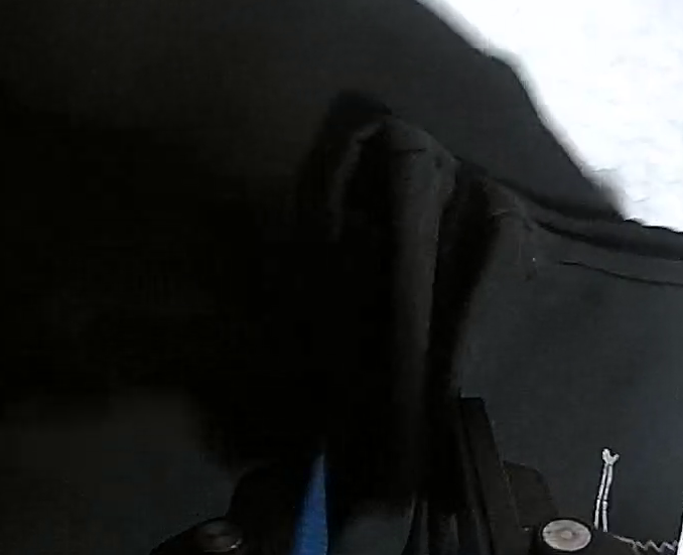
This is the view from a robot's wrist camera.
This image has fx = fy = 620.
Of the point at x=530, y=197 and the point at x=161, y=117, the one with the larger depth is the point at x=530, y=197.
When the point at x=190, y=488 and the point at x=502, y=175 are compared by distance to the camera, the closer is the point at x=190, y=488.
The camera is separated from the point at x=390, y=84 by 6 inches.
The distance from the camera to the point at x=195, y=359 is 5 inches.
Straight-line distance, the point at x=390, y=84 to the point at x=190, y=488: 4 inches.
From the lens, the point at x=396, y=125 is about 6 inches away.
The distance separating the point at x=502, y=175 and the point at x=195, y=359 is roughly 4 inches.
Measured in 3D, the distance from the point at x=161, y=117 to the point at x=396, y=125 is 2 inches.
